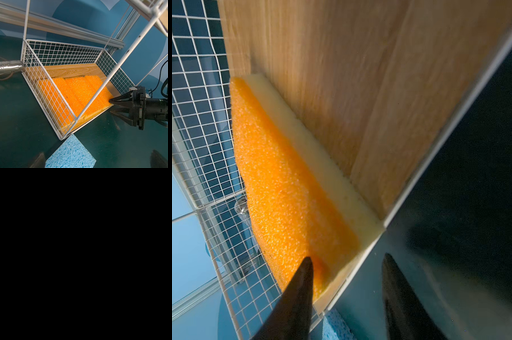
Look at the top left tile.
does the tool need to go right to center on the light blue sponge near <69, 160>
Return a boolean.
False
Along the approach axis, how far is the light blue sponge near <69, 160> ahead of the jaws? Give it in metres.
0.061 m
